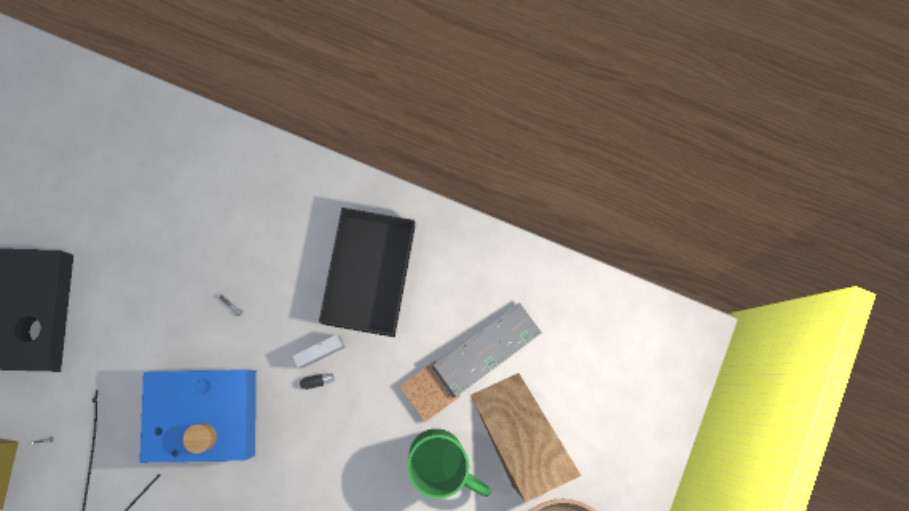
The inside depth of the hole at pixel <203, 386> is 0.6 cm.
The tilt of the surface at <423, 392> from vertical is 90°.
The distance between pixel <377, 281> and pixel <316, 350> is 12.0 cm.
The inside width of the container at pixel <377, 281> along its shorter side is 8.9 cm.
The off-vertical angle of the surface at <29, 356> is 90°.
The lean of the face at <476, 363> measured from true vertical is 81°.
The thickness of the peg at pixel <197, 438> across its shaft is 3.2 cm.
